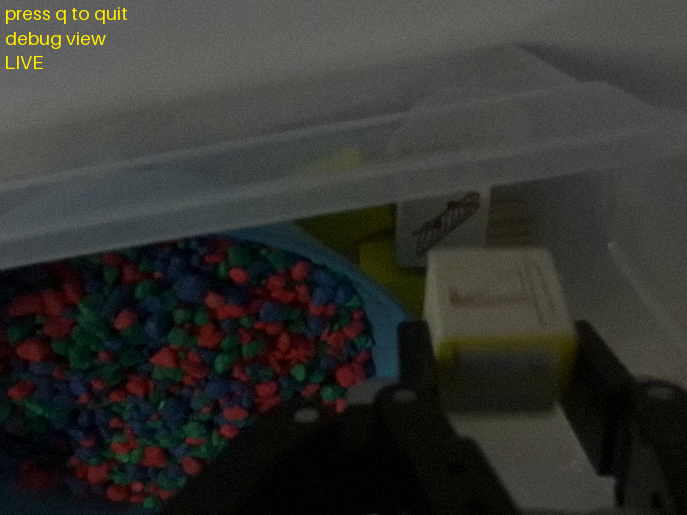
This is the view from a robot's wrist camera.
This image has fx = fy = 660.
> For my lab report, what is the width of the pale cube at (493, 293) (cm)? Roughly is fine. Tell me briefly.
The span of the pale cube at (493, 293) from edge to edge is 3 centimetres.
